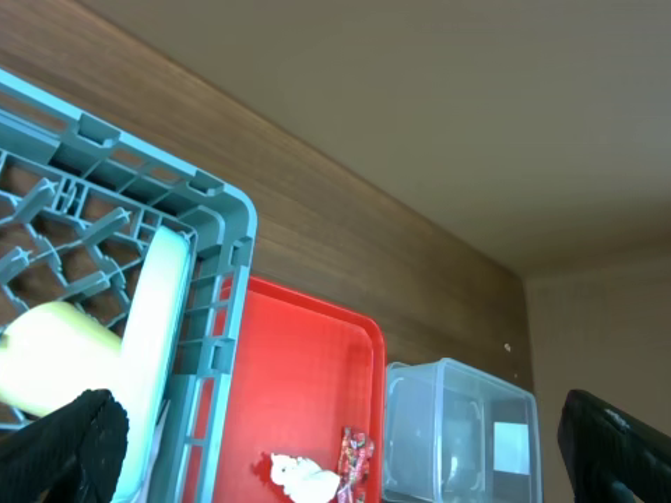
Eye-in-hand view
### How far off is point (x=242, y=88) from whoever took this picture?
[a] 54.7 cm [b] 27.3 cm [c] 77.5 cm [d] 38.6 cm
a

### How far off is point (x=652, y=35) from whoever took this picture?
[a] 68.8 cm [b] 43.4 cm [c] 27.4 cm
b

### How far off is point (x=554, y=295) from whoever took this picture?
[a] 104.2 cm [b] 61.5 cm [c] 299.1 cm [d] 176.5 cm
a

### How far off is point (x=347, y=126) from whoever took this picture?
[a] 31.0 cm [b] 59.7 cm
b

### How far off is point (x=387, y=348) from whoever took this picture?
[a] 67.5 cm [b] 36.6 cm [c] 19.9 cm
a

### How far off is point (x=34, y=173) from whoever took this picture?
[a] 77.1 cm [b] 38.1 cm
b

